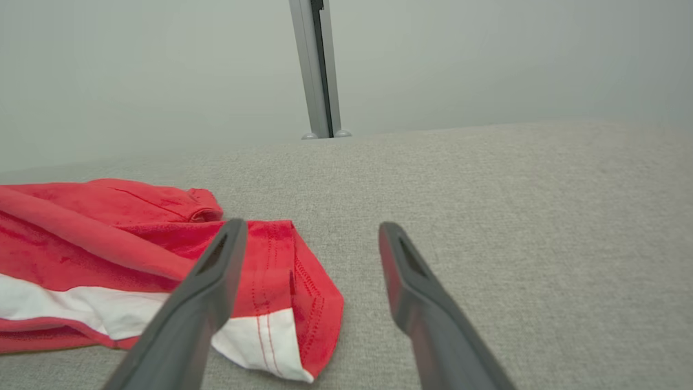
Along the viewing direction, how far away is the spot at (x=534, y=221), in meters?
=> Somewhere near 0.248 m.
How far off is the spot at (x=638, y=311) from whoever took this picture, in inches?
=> That's 7.3 in.
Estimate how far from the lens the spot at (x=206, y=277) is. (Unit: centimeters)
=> I'd say 7.9 cm.
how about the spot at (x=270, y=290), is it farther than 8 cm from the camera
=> yes
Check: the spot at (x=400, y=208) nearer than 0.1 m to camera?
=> no
